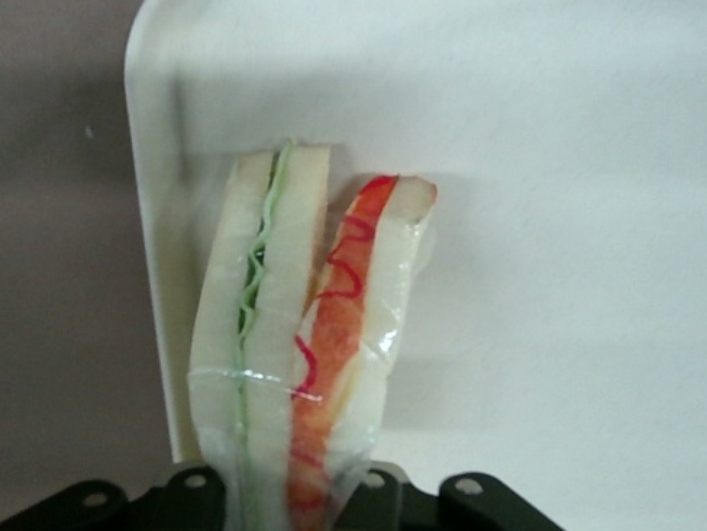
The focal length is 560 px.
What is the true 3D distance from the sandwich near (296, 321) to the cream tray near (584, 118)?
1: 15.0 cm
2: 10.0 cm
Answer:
2: 10.0 cm
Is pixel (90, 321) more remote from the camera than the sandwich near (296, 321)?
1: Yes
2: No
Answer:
1: Yes
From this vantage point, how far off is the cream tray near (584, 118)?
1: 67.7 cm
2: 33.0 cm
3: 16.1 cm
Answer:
3: 16.1 cm
